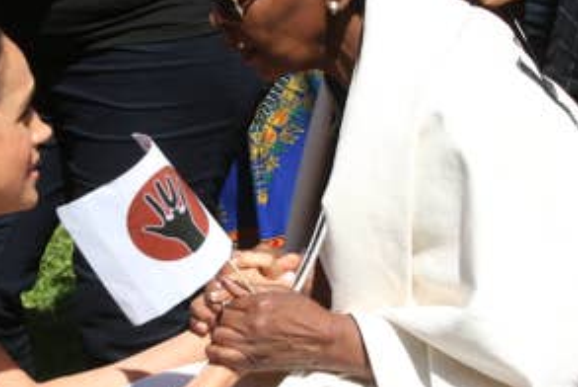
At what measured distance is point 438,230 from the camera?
2.34 meters

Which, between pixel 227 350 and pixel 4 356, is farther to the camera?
pixel 4 356

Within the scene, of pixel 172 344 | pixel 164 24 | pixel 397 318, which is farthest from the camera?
pixel 164 24

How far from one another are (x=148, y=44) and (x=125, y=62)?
6cm

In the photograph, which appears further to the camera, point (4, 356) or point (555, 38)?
point (555, 38)

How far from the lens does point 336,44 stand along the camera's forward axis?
2.58 m

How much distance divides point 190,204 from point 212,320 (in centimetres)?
19

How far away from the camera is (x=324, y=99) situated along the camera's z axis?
115 inches

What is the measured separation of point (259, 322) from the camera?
7.80 ft

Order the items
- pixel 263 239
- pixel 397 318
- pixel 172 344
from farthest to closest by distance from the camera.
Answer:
pixel 263 239 > pixel 172 344 > pixel 397 318

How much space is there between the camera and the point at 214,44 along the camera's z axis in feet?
11.1

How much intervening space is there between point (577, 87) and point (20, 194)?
1.65m

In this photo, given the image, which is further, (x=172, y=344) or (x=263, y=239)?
(x=263, y=239)

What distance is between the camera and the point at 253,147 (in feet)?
14.3

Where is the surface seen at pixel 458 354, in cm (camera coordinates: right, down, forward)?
(22, 21, 229)

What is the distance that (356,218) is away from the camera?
7.87 ft

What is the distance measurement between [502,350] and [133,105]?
1330 mm

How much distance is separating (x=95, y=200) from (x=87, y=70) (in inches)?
33.0

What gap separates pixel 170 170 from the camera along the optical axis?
2596mm

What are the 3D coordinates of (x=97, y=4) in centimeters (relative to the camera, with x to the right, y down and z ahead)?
(-37, -37, 335)

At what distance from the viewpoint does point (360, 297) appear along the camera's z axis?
8.08 feet

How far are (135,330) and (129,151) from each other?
1.24 feet

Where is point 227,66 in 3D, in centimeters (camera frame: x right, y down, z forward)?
(-12, -25, 339)
